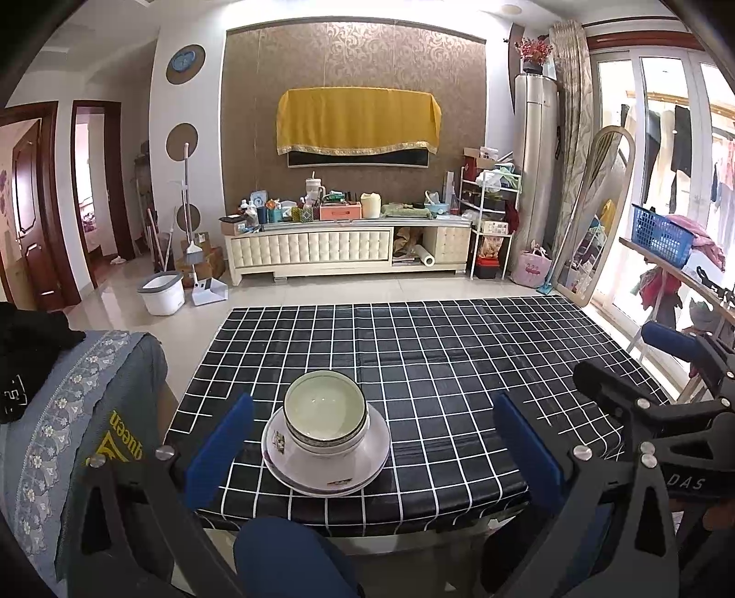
- black checked table in view: yes
- the cluttered TV cabinet located at (349,244) z-depth (cm): 184
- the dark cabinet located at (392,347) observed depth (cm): no dark cabinet in view
